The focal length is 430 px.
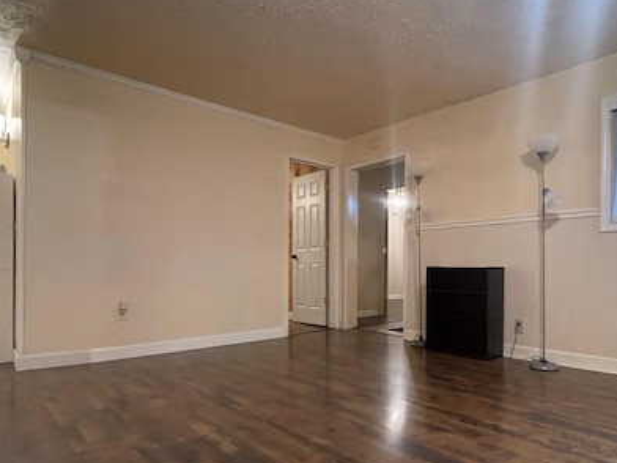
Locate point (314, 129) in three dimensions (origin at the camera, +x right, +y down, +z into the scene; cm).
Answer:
(10, -122, 542)

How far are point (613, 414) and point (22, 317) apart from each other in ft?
13.6

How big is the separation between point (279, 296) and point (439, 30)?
318 centimetres

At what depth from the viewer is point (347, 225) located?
18.5 feet

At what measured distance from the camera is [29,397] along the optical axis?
274cm

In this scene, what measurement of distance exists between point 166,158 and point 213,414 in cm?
273

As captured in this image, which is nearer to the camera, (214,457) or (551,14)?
(214,457)

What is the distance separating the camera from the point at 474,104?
4.25m

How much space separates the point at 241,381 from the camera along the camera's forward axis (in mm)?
2997

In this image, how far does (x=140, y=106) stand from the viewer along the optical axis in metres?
4.22

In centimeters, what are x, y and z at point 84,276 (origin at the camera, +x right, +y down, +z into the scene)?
(-187, 41, 379)

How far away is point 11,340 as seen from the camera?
384 centimetres

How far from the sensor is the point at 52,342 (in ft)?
11.8

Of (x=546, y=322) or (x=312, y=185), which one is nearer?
(x=546, y=322)

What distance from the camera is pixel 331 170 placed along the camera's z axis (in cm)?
581

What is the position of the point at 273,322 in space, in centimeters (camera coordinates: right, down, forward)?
(-38, 107, 490)

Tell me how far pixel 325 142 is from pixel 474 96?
2.04 metres

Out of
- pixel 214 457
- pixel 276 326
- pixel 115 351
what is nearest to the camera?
pixel 214 457

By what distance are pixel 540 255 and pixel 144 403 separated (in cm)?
329

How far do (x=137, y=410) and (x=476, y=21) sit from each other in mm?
3266

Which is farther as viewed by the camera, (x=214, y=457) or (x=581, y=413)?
(x=581, y=413)

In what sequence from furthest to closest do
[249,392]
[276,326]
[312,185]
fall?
[312,185] > [276,326] > [249,392]

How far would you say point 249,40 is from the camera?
131 inches
